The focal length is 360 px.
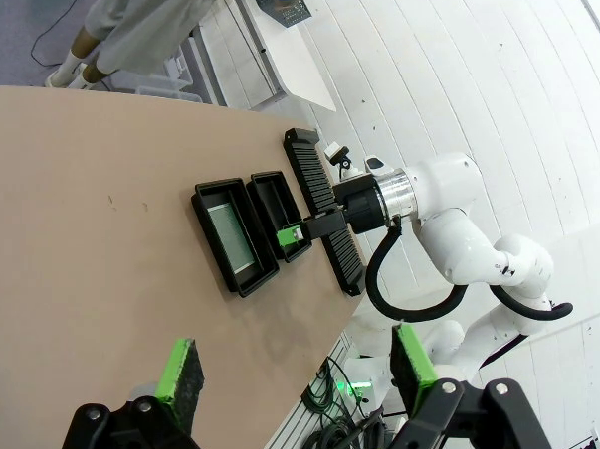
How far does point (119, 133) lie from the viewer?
0.462 meters

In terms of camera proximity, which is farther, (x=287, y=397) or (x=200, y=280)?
(x=287, y=397)

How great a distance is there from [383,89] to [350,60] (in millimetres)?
291

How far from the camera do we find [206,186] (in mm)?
557

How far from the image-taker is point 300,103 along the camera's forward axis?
89.14 inches

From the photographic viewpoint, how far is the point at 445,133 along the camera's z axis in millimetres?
1926

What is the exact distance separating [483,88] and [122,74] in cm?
198.0

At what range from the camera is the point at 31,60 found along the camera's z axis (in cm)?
119.0

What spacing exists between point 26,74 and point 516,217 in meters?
2.622

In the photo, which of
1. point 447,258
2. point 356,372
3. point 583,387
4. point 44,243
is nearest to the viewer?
point 44,243

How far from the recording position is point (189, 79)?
207.0 cm

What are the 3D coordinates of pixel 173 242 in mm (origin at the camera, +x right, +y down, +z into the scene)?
(-181, 26, 493)

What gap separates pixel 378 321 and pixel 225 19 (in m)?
2.435

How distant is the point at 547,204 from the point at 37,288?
222.2cm

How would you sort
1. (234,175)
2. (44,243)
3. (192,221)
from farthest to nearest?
(234,175)
(192,221)
(44,243)

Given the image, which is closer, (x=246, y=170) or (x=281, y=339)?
(x=281, y=339)

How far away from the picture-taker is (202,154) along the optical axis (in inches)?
24.59

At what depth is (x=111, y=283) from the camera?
0.380 m

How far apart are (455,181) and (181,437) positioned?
539mm

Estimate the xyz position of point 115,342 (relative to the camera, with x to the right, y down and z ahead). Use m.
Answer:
(-0.208, 0.132, 0.355)

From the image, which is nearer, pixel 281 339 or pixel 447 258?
pixel 447 258

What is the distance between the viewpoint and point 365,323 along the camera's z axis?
2158mm

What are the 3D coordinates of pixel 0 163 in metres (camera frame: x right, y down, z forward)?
(-0.322, -0.067, 0.286)
